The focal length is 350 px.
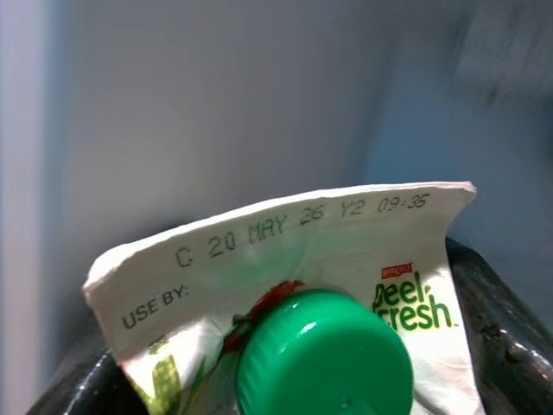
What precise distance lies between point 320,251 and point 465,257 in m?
0.033

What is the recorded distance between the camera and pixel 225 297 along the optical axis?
6.3cm

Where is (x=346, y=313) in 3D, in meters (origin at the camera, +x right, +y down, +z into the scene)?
(0.012, 0.019, 0.062)

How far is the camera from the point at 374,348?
0.204 feet

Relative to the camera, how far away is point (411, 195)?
7.0cm

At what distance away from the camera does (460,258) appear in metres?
0.076

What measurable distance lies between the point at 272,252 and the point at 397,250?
0.095ft

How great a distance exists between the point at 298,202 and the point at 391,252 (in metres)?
0.027

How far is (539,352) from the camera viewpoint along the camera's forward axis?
0.195 feet

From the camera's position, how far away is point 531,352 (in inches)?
2.36

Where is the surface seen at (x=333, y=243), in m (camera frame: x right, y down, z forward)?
(0.011, 0.008, 0.069)

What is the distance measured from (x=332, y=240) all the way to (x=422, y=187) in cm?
2.1

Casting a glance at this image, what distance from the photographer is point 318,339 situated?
0.059 metres

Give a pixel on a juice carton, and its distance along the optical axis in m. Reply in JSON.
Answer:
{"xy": [294, 294], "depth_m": 0.068}

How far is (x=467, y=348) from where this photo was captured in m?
0.071
